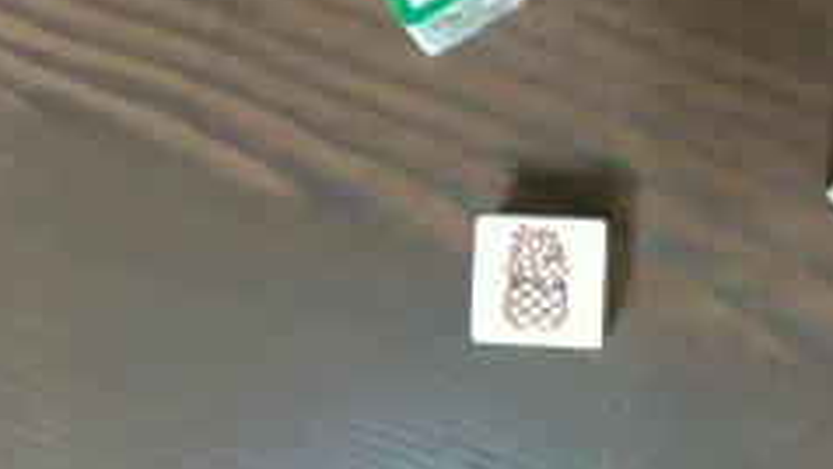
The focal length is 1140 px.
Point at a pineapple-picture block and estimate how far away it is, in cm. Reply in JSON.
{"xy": [540, 253], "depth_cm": 26.3}
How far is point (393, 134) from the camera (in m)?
0.30
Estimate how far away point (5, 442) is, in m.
0.30
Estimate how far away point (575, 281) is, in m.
0.26
